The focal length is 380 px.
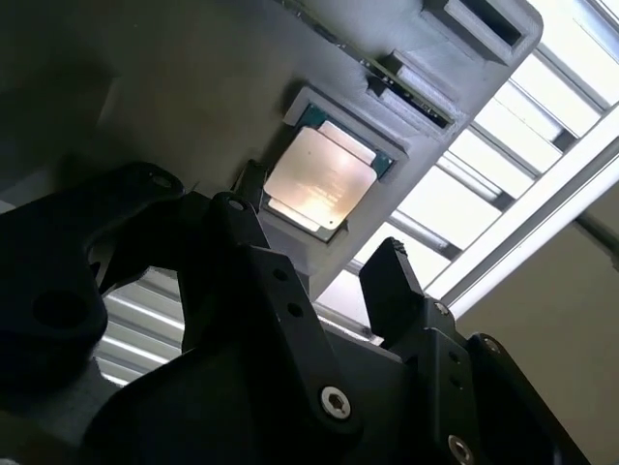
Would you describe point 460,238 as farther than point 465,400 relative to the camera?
Yes

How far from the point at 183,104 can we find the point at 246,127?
0.029 m

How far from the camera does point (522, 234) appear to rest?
0.218 meters

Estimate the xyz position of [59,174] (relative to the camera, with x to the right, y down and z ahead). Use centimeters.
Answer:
(-12.4, -2.8, 18.9)

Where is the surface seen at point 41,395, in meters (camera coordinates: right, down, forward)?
(-0.038, 0.023, 0.054)

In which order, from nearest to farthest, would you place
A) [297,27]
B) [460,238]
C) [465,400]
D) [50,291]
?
[50,291]
[465,400]
[297,27]
[460,238]

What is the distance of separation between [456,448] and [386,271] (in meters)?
0.079

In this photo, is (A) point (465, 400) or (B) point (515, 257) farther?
(B) point (515, 257)

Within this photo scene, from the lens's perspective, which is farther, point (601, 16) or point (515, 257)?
point (515, 257)

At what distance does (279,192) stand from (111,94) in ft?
0.280

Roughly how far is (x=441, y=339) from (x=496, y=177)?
0.133 metres

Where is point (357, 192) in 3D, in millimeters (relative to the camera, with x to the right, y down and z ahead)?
(23, -18, 179)

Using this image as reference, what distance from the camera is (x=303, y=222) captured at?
189mm

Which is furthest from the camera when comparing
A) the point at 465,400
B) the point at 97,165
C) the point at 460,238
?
the point at 460,238

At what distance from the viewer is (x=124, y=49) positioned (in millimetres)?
159

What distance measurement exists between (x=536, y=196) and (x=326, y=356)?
0.184m

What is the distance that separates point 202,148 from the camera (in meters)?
0.182

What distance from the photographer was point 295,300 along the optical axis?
8.1 centimetres

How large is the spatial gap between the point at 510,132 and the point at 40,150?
22.8 cm

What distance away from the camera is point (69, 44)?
0.516 feet

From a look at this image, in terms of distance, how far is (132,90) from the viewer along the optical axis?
0.549 ft

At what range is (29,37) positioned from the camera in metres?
0.156

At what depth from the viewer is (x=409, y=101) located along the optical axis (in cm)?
14.9
